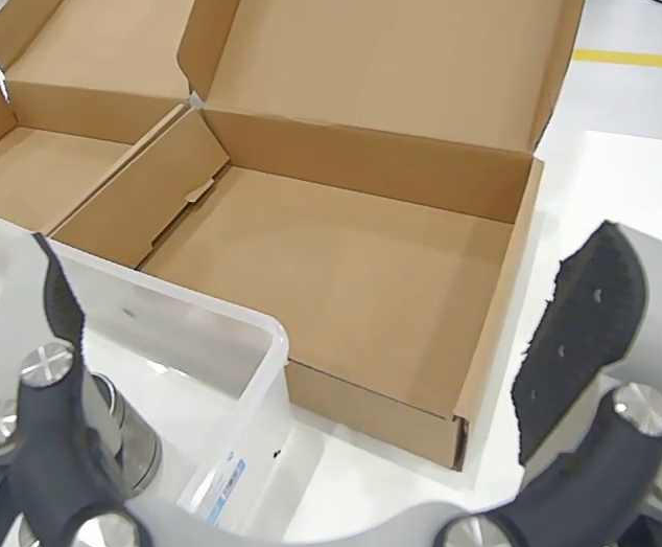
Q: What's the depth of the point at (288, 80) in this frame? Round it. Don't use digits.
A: seventeen inches
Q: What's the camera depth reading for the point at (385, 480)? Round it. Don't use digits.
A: twelve inches
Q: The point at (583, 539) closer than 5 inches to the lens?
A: yep
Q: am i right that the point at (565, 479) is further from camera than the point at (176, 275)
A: nope
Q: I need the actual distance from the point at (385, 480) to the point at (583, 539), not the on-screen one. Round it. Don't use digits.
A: ten inches
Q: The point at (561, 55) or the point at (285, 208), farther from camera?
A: the point at (285, 208)
